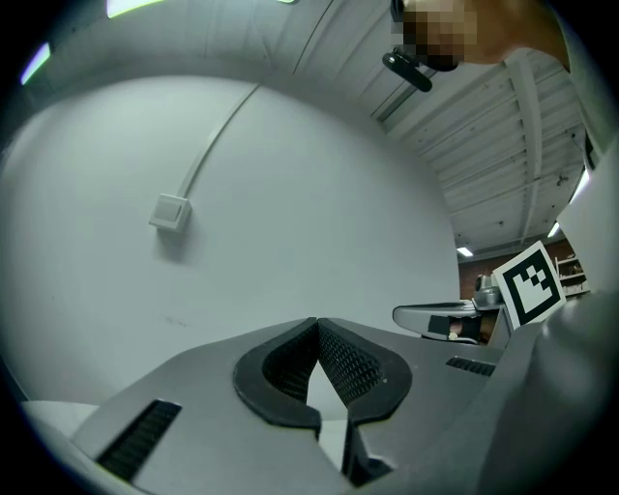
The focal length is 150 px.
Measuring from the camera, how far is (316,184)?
0.52 meters

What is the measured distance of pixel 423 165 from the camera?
1153mm

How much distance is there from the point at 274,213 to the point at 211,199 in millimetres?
189

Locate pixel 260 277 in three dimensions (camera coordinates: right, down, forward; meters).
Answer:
(-0.140, 0.084, 0.378)

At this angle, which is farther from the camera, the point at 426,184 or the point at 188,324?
the point at 426,184

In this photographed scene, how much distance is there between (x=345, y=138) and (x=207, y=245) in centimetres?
80.7

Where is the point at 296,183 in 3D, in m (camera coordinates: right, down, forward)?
(-0.056, -0.222, 0.483)

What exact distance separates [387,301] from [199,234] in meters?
0.70

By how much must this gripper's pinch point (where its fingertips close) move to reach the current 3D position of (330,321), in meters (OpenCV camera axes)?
(0.005, 0.001, -0.010)

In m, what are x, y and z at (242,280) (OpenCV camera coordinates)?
(-0.184, 0.089, 0.357)

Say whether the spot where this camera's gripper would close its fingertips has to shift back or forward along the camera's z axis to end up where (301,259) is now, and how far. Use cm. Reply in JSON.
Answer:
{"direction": "forward", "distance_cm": 32.5}

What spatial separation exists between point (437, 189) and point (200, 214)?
6.182ft

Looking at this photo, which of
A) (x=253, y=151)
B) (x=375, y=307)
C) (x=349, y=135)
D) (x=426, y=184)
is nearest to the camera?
(x=253, y=151)

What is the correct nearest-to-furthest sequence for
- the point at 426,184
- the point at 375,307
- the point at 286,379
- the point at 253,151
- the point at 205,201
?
the point at 286,379 → the point at 205,201 → the point at 253,151 → the point at 375,307 → the point at 426,184

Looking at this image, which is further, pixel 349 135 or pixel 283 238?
pixel 349 135

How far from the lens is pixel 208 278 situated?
32.2 centimetres

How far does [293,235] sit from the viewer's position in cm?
44.1

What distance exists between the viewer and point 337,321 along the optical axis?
0.10 m

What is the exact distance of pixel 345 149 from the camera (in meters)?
0.65

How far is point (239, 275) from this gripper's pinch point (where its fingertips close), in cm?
31.7

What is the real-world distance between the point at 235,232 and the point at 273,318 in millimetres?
257

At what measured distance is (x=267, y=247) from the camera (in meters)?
0.40

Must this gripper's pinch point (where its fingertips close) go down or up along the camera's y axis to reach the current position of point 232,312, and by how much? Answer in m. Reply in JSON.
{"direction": "down", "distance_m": 0.115}

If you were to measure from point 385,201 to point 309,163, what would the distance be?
41.9 cm

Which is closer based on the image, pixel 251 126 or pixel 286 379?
pixel 286 379

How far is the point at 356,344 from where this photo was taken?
68 mm

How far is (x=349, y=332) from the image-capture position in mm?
84
